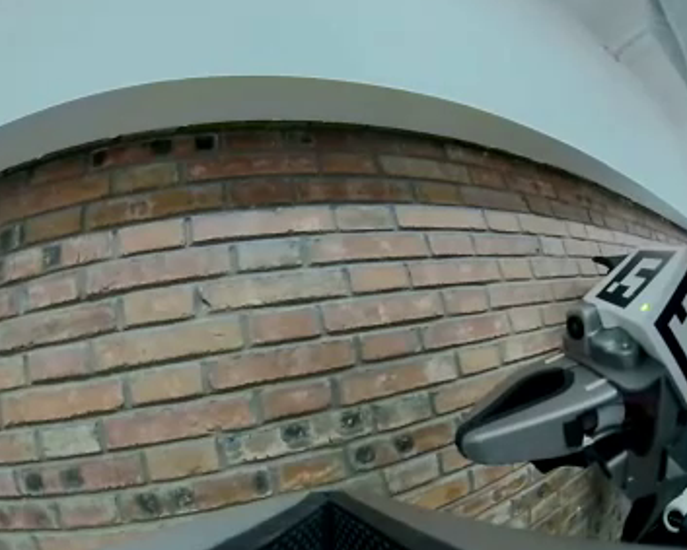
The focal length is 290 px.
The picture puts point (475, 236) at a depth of 64.0 cm.
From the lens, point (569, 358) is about 18.7 cm away.
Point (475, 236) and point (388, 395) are 40.1 cm apart.
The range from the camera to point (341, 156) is 58.5 cm.
